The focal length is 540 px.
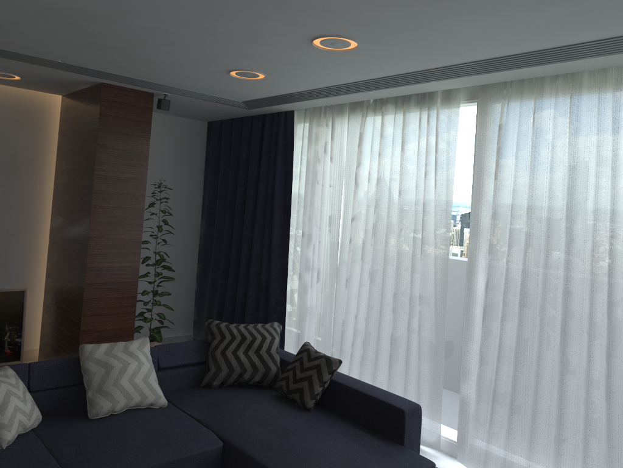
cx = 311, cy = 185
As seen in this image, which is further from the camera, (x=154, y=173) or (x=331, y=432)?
(x=154, y=173)

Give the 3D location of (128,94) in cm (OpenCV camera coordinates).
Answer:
(-155, -78, 455)

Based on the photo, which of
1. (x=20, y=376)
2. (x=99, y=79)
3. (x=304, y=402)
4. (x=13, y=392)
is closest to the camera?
(x=13, y=392)

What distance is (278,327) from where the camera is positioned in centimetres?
418

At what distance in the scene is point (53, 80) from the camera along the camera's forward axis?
176 inches

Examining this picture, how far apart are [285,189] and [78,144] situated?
74.1 inches

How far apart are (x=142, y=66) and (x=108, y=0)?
50.6 inches

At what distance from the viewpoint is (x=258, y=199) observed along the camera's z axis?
5.35 metres

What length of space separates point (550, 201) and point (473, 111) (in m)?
0.93

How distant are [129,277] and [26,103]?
2.00 meters

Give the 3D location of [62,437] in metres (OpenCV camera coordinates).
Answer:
(-1.36, 1.37, 2.93)

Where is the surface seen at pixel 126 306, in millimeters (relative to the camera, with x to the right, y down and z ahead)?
(-1577, 1022, 4574)

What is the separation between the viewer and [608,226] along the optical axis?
3013 mm

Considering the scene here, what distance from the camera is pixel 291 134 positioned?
5125 mm

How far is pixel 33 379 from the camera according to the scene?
321cm

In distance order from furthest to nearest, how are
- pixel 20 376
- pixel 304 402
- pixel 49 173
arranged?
pixel 49 173 > pixel 304 402 > pixel 20 376

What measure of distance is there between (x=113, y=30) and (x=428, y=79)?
195 cm

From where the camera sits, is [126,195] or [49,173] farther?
[49,173]

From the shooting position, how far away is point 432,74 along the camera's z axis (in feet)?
11.1

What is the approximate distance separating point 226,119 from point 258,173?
2.84 ft

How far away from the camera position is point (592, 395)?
2979 millimetres

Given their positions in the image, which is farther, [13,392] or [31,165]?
[31,165]

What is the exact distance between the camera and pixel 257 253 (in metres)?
5.34
